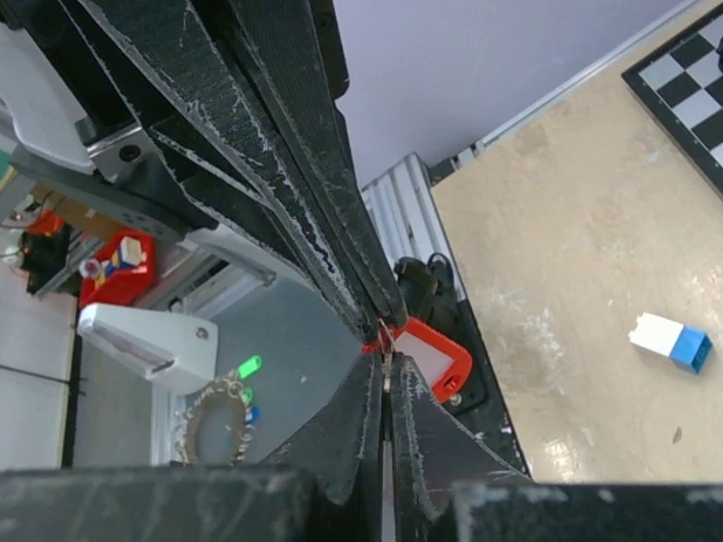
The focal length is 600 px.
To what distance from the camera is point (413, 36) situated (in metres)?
0.73

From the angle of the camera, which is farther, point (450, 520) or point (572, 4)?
point (572, 4)

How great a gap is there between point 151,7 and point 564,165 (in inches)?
26.04

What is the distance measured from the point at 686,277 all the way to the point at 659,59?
269 millimetres

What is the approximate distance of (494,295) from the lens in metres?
0.69

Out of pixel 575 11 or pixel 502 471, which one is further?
pixel 575 11

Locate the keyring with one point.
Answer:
[386, 343]

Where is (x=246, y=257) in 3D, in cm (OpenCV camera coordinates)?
(-16.5, -1.9, 87.6)

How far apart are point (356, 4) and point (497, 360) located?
435 mm

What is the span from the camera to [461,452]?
83 millimetres

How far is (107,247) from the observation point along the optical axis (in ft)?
4.38

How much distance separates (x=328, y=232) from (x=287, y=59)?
0.04 meters

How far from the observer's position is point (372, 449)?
0.286 ft

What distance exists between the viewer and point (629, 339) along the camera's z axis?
0.54 meters

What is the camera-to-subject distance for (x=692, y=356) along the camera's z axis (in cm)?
49.6

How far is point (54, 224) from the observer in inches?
62.43

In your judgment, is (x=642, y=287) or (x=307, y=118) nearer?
(x=307, y=118)

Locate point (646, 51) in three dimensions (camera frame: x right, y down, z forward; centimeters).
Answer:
(34.0, -26.1, 69.6)

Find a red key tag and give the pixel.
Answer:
(434, 358)
